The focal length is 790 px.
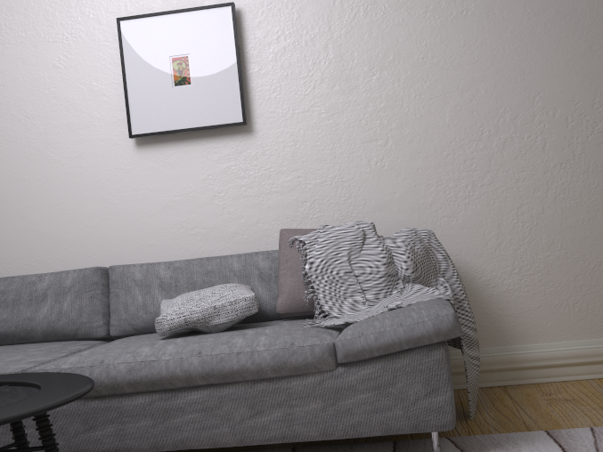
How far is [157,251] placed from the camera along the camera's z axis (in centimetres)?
388

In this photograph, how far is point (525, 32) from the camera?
11.9 feet

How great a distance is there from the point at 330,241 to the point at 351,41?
1.05 meters

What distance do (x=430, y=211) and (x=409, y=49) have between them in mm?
762

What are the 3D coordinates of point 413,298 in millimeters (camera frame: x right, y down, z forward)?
(435, 282, 3042)

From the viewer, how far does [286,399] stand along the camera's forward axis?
8.60 ft

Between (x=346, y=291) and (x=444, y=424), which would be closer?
(x=444, y=424)

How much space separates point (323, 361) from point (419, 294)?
2.11 feet

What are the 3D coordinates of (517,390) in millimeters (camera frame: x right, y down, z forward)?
(976, 743, 3519)

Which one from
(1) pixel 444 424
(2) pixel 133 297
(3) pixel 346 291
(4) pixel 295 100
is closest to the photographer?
(1) pixel 444 424

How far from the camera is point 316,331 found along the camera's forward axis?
2.80 m

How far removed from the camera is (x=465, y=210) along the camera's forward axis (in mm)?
3672

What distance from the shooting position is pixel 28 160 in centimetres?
397

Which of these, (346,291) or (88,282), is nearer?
(346,291)

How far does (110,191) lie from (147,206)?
8.0 inches

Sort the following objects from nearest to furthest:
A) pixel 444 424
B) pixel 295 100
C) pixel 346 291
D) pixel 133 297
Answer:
pixel 444 424, pixel 346 291, pixel 133 297, pixel 295 100

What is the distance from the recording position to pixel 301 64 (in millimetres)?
3780

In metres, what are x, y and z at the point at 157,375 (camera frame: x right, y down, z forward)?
(-0.49, 0.51, 2.67)

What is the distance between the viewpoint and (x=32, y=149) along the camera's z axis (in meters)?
3.97

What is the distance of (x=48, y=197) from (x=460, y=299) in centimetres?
208

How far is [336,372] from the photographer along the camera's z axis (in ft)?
8.54

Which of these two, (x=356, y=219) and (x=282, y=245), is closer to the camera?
(x=282, y=245)

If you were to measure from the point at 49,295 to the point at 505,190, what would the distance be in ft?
7.00
